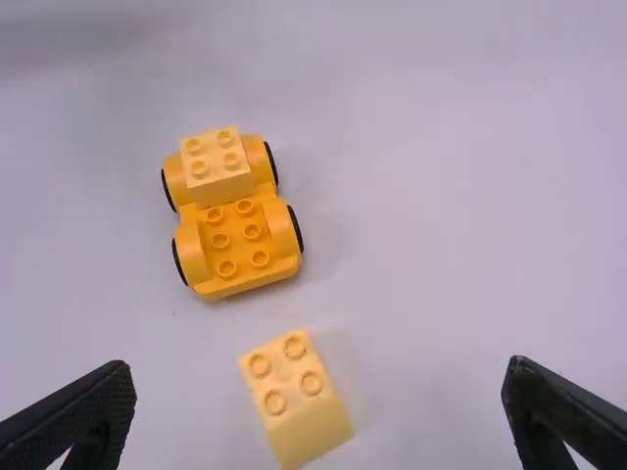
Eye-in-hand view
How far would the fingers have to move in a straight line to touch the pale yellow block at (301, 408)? Something like 2.5 inches.
